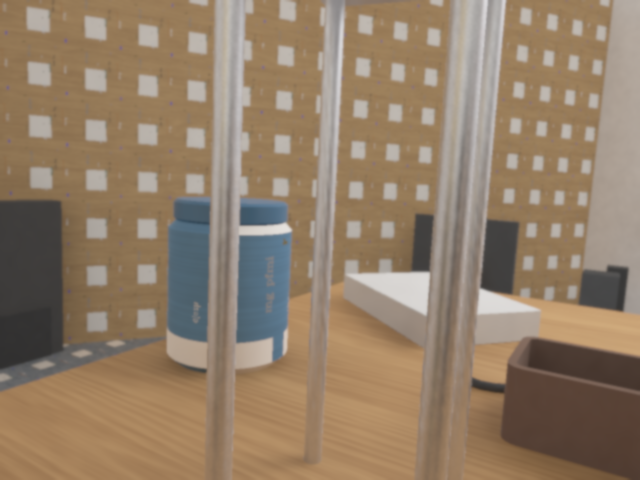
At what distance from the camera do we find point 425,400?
0.434 feet

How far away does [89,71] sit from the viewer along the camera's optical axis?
2.627m

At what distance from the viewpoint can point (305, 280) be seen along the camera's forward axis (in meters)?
3.264

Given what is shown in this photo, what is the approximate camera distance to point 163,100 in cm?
278.6

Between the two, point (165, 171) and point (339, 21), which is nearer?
point (339, 21)

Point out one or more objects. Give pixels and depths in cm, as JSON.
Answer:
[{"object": "box", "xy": [409, 307], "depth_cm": 44.1}]

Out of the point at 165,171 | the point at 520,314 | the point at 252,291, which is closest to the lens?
the point at 252,291

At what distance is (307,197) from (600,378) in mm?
2922

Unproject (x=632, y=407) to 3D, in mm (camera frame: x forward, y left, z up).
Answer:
(241, -148, -79)

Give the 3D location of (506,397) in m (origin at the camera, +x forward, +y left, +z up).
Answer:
(0.274, -0.100, -0.084)

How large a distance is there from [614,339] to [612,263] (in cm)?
406.6

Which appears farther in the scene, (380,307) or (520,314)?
(380,307)

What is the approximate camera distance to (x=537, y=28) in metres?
3.726

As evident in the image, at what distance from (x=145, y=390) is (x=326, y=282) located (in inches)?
6.16

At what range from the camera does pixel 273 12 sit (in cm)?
295.7

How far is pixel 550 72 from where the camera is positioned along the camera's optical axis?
12.561 ft

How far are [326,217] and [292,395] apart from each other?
141 mm

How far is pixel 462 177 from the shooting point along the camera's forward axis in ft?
0.405
